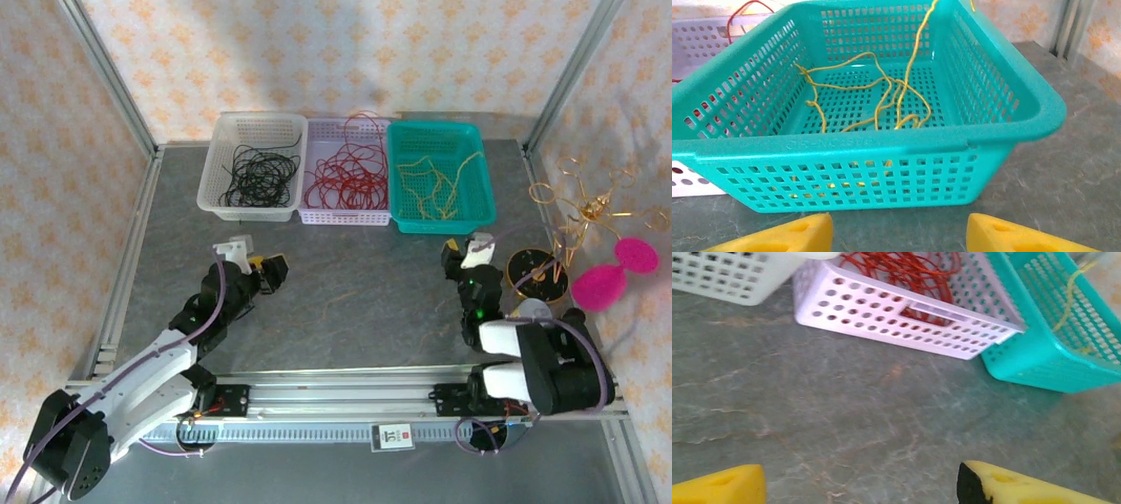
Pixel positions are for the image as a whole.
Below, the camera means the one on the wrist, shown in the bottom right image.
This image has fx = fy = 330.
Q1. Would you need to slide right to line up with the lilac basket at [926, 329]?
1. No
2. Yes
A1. 2

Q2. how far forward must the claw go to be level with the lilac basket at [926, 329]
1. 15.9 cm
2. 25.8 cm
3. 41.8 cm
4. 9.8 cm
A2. 2

